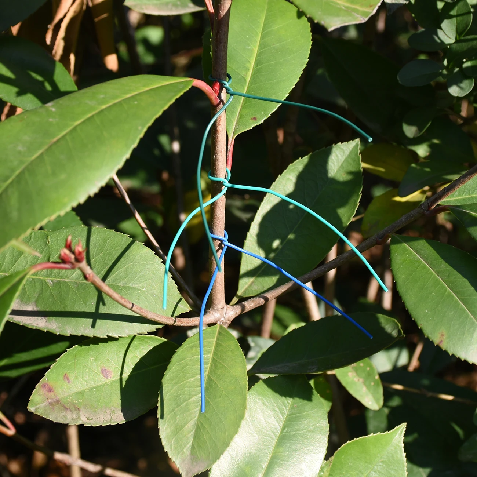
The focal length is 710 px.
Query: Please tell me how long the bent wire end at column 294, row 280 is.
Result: Roughly 9.6 centimetres.
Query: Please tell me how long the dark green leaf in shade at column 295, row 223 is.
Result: Roughly 10.7 centimetres.
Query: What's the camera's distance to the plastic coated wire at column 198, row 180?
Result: Roughly 31.5 centimetres.
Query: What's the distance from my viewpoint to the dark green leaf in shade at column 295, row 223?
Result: About 39.6 centimetres.
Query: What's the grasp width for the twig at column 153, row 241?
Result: 0.3 centimetres wide.
